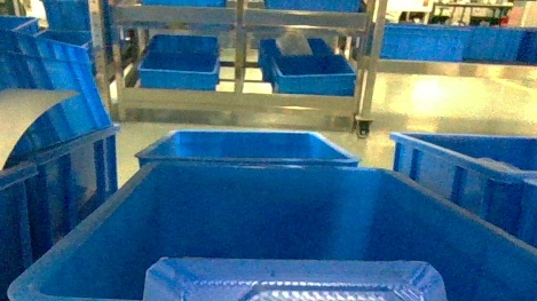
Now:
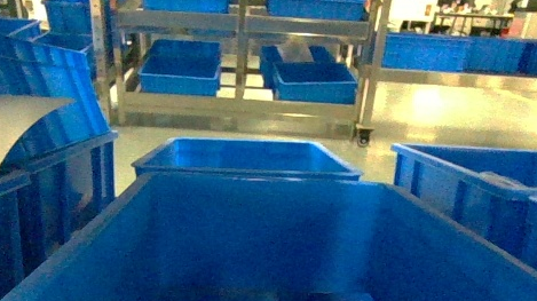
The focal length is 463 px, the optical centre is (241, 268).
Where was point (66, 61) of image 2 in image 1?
[69, 56]
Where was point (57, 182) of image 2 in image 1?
[63, 174]
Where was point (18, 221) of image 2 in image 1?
[27, 211]
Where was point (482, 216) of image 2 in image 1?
[479, 199]
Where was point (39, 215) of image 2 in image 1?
[46, 206]
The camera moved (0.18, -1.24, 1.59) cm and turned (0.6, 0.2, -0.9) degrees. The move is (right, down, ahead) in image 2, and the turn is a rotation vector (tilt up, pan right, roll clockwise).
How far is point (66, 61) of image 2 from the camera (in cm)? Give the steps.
Same point in image 1: (69, 56)
Lens distortion: small
With the camera's turn undone = (69, 56) rotated by (-0.6, -0.2, 0.9) degrees = (71, 59)
Parallax in x = 71 - 66 = 5 px, too small to triangulate
Depth ≈ 82.0 cm
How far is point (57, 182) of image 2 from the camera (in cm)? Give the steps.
Same point in image 1: (63, 174)
Lens distortion: small
With the camera's turn undone = (63, 174) rotated by (-0.6, -0.2, 0.9) degrees = (63, 176)
Parallax in x = 63 - 57 = 6 px, too small to triangulate
Depth ≈ 70.3 cm
